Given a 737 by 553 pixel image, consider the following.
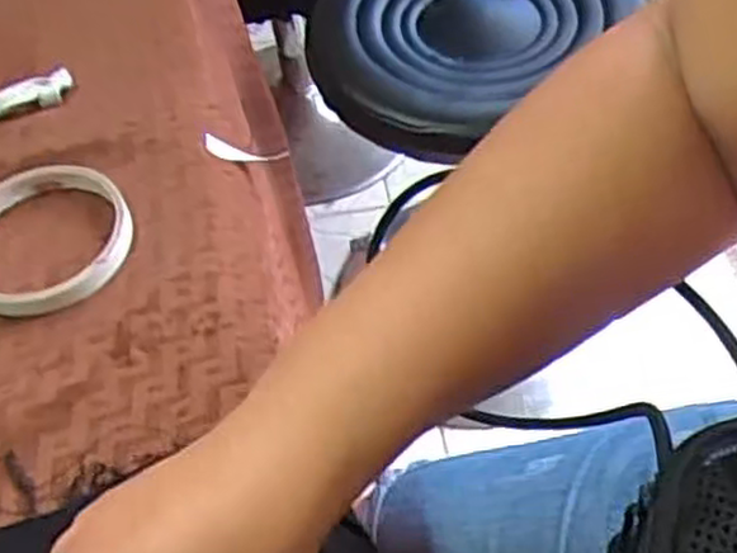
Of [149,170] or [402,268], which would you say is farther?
[149,170]

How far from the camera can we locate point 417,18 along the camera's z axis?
896 mm

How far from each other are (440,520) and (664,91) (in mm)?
318

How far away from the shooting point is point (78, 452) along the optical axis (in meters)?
0.37

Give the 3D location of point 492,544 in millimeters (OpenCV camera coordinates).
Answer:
(69, 148, 499)

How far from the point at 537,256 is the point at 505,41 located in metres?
0.66

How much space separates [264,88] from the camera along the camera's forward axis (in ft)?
3.34

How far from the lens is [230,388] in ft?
1.24

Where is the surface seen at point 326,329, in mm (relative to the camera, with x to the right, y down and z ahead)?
(-13, 17, 282)

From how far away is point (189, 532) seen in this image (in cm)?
25.7

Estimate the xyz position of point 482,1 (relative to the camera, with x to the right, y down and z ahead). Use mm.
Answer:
(113, -273, 894)

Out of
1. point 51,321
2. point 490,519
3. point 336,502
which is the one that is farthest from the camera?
point 490,519

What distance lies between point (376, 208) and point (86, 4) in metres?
0.79

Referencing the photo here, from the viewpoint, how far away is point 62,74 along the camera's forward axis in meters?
0.51

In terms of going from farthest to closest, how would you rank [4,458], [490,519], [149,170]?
[490,519]
[149,170]
[4,458]

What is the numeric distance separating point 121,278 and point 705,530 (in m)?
0.28

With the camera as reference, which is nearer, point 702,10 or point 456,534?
point 702,10

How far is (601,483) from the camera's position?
474 mm

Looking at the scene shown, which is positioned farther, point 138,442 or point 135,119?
point 135,119

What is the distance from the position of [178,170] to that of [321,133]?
101.1 cm

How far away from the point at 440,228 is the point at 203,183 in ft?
0.65

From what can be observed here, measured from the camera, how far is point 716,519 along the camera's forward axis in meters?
0.25

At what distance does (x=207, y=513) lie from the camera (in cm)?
25.9
